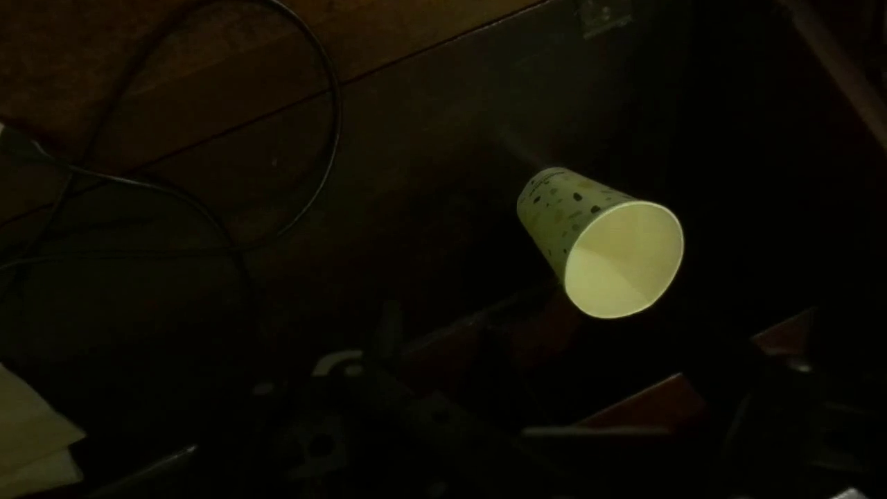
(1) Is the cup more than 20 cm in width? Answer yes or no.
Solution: No
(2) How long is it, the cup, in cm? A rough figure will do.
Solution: About 12 cm
